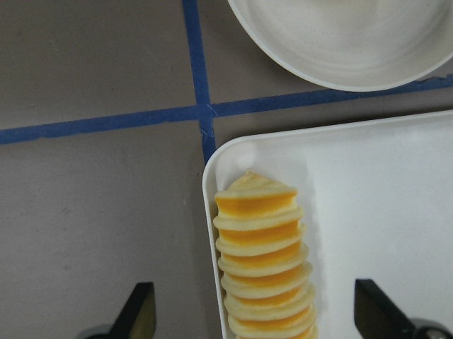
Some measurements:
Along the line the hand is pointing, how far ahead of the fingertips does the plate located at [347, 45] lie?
Around 0.089 m forward.
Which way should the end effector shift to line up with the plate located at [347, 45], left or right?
Right.
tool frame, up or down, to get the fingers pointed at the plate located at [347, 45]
Move up.
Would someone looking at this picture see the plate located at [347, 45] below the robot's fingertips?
No.
